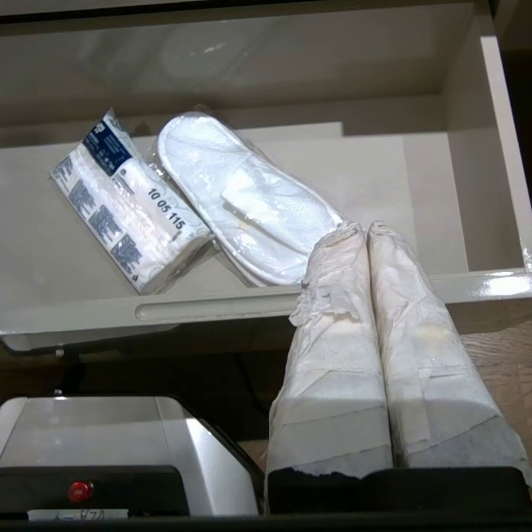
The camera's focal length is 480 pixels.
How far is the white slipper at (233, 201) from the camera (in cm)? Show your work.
Real span ≈ 9.5 cm
Edges: (212, 230), (265, 159)
Span in pixels = sqrt((265 - 212)^2 + (230 - 159)^2) = 89 px
Distance from the camera = focal length * real span / span in pixels = 480 * 9.5 / 89 = 51.2 cm
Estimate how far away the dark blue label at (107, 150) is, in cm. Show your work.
Real span ≈ 5.3 cm
Edges: (92, 130), (119, 166)
Span in pixels = sqrt((119 - 92)^2 + (166 - 130)^2) = 45 px
Distance from the camera = focal length * real span / span in pixels = 480 * 5.3 / 45 = 56.5 cm
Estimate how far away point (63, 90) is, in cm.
54.1
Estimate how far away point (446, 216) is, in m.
0.541
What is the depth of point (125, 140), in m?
0.530
